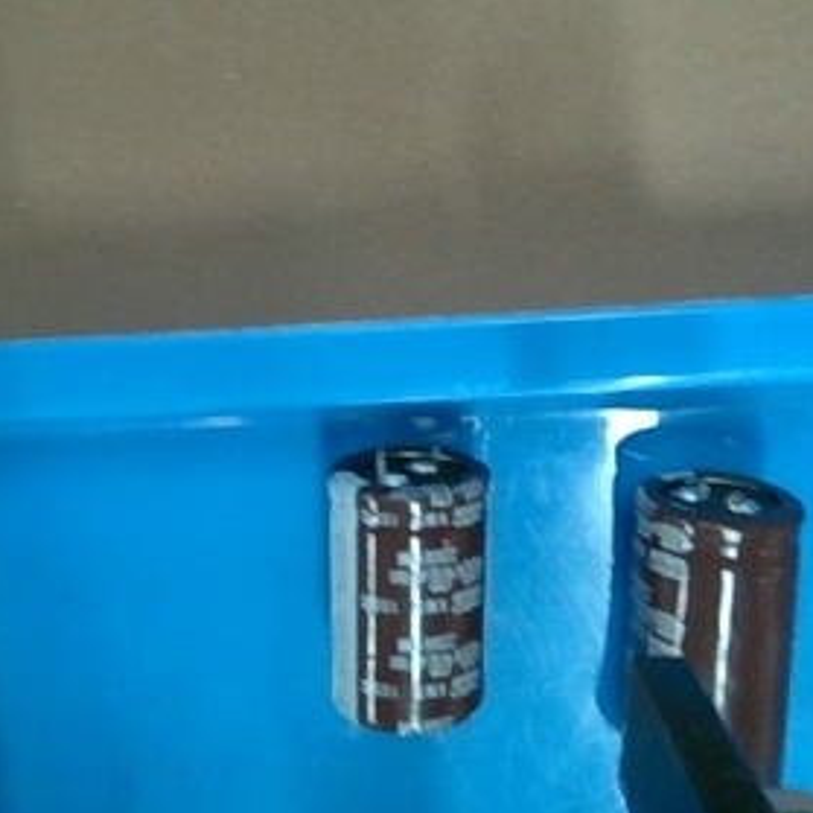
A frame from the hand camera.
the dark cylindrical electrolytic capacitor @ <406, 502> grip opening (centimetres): 2.7
